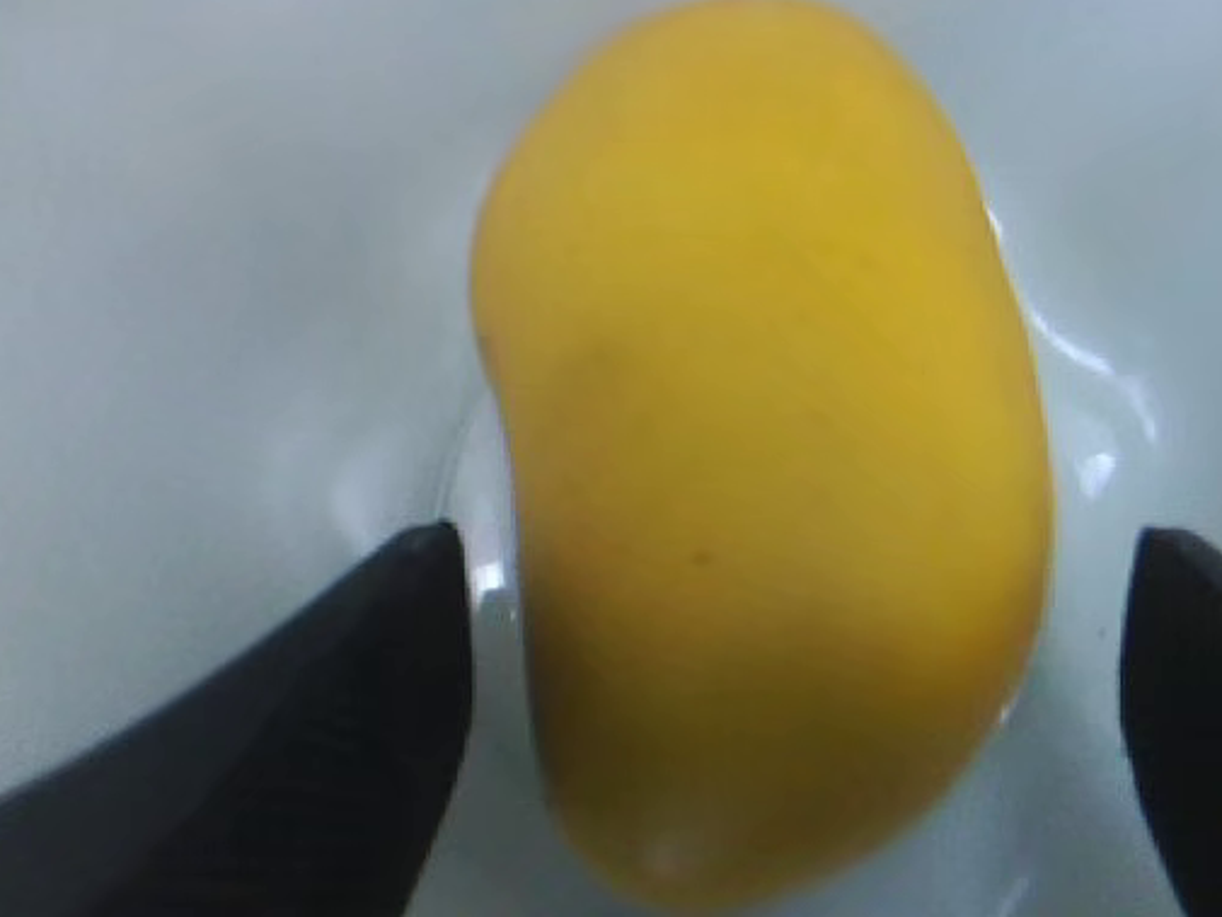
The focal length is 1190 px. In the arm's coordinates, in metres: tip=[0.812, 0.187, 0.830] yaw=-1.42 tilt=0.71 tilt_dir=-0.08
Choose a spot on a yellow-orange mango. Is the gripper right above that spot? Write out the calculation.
Yellow-orange mango: pixel (770, 431)
Spot straight below the gripper: (794, 644)
Gap right in the picture ≈ -0.005 m
Gap up in the picture ≈ 0.019 m
Picture right, in the arm's axes = (cos(yaw), sin(yaw)) = (cos(-1.42), sin(-1.42)) = (0.150, -0.989)
Picture up, in the arm's axes = (-sin(yaw), cos(yaw)) = (0.989, 0.150)
Move = gap right × picture right + gap up × picture up = -0.005 × (0.150, -0.989) + 0.019 × (0.989, 0.150) = (0.018, 0.008) m
New position = tip + move = (0.812, 0.187) + (0.018, 0.008) = (0.830, 0.195) m
Length of the move = √(0.018² + 0.008²) = 0.01970 m
Lined up (within 0.02 m)? 0.01970 < 0.02, so yes
